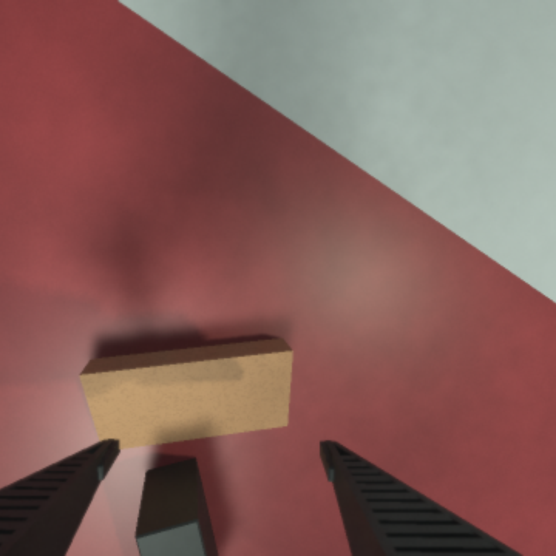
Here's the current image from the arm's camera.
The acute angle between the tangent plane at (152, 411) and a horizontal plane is 22°.
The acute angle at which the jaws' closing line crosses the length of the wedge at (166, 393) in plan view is 4°.
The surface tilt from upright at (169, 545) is 90°.
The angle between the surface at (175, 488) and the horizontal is 90°.
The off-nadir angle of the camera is 16°.
